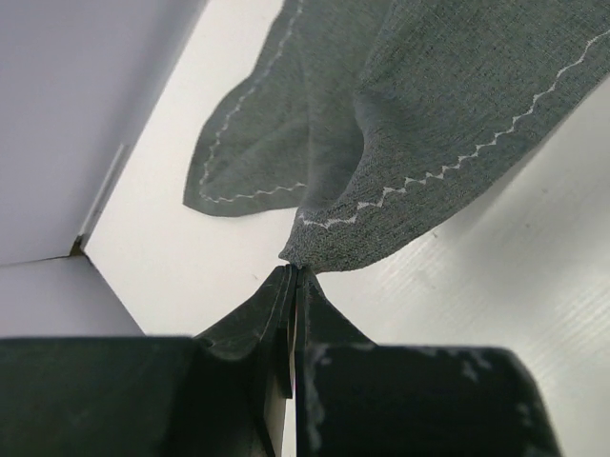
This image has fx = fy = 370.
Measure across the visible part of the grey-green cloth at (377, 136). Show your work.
Real size ≈ 32.7 cm
Opposite edges: (200, 136), (545, 136)
Size in pixels = 545 − 200 = 345 px
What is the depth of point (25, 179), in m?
0.443
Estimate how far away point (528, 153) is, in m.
0.278
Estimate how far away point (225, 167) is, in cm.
40.9
